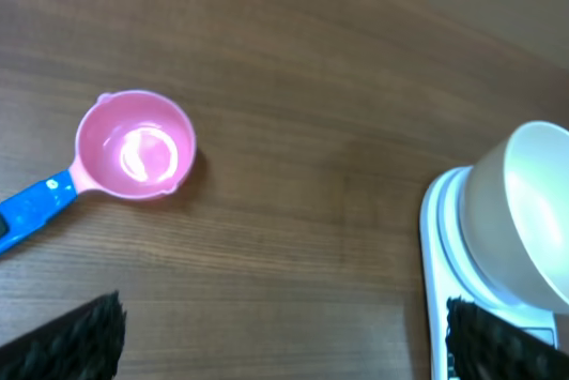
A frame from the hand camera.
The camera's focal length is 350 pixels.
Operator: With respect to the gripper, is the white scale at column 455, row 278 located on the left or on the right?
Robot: Right
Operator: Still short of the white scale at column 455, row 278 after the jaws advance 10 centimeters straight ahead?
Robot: Yes
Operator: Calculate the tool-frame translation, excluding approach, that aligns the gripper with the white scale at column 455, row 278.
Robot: 14.8 centimeters to the right, then 13.4 centimeters down
